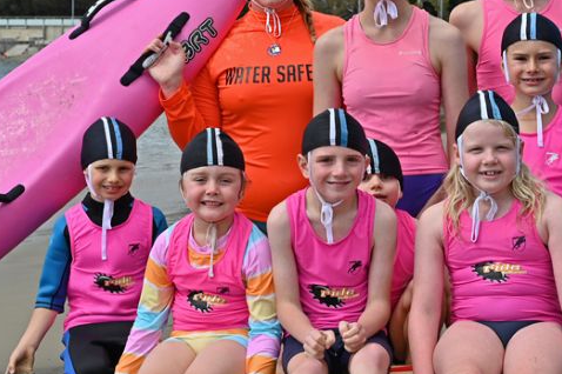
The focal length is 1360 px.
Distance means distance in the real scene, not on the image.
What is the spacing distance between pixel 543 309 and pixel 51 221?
8.48 meters

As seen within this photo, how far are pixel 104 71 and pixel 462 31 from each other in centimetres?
189

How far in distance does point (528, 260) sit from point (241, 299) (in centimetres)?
94

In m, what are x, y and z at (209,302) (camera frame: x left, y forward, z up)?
(0.23, 4.40, -0.37)

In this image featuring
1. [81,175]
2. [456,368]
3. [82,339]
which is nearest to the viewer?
[456,368]

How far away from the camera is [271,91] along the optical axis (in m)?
4.76

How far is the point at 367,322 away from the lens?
4182 millimetres

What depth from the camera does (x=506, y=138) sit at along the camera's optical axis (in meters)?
4.04

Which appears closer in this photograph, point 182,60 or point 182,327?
point 182,327

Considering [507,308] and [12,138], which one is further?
[12,138]

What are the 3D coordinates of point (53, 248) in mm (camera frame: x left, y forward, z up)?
(807, 4940, -217)

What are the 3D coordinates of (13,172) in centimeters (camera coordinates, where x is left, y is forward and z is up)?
(111, 578, 6)

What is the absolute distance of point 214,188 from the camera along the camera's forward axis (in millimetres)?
4321

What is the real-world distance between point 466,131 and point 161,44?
5.58 ft

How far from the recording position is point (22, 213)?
18.8ft

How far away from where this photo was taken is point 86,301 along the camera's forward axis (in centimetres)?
493

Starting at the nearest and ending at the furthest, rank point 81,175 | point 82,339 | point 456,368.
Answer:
point 456,368, point 82,339, point 81,175

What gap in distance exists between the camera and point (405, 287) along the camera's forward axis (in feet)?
14.4

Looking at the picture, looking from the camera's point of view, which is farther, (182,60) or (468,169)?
(182,60)

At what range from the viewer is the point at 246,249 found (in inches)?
172

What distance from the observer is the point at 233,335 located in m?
4.38

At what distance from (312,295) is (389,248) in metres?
0.30

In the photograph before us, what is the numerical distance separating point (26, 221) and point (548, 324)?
251 centimetres
